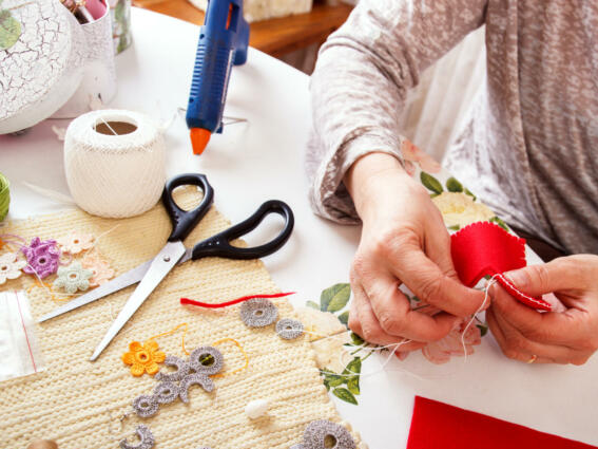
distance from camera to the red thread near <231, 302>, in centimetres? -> ~50 cm
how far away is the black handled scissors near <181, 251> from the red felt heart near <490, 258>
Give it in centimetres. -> ~22 cm
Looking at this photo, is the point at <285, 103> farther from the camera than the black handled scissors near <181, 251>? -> yes
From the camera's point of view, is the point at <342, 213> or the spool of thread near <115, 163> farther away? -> the point at <342, 213>
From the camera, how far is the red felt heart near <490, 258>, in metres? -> ~0.50 m
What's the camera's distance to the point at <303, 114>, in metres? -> ~0.68 m
